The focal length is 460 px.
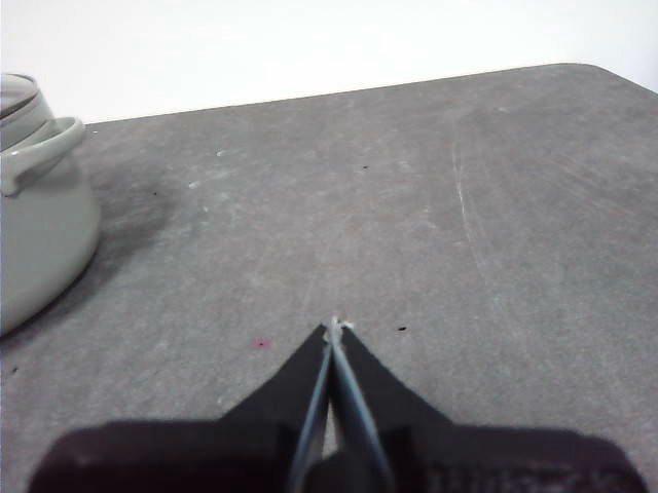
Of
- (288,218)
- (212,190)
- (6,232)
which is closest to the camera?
(6,232)

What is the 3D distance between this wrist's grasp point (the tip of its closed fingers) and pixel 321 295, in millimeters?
196

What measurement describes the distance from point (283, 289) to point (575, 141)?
1.171 ft

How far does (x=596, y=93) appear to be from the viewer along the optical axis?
603 mm

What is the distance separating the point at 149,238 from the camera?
1.369 ft

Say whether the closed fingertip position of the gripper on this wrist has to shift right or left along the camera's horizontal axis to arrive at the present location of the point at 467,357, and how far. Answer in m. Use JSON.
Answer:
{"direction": "right", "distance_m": 0.076}

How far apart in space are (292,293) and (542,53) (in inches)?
23.56

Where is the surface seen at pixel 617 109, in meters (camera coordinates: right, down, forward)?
(0.331, -0.161, 0.550)

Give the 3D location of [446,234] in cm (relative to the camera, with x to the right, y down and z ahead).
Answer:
(8.9, -0.8, 37.5)

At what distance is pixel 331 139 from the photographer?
22.50 inches

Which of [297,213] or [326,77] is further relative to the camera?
[326,77]

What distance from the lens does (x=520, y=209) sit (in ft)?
1.295

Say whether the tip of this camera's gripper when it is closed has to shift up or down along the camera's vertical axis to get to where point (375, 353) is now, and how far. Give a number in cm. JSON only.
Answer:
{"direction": "down", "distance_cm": 4.0}

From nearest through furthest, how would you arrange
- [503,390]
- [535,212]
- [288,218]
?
[503,390], [535,212], [288,218]

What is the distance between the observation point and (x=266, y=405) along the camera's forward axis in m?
0.084

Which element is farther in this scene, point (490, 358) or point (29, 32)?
point (29, 32)

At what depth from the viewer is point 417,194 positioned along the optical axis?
17.12 inches

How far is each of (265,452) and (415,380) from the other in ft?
0.722

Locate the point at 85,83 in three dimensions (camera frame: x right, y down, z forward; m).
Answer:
(-0.376, -0.242, 0.698)

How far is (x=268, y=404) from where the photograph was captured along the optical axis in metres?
0.084

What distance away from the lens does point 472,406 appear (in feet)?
0.798

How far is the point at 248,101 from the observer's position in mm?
723

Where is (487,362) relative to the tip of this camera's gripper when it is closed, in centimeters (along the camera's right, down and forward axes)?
(8.6, 4.1, 13.2)

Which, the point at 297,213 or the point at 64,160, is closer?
the point at 64,160

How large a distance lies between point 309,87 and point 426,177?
33.6 cm

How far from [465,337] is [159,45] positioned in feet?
2.031

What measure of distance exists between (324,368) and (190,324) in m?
0.239
